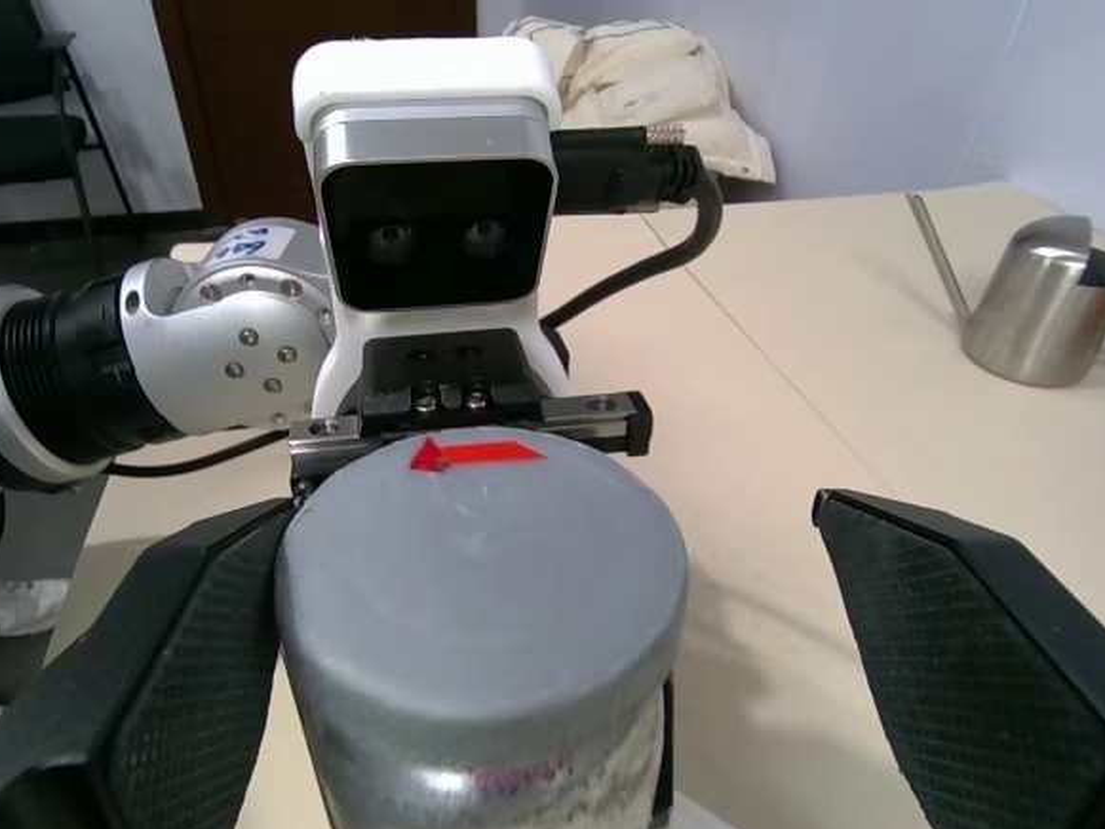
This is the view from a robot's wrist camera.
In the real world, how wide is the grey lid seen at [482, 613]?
To grasp the grey lid seen at [482, 613], the gripper must open about 44 mm.
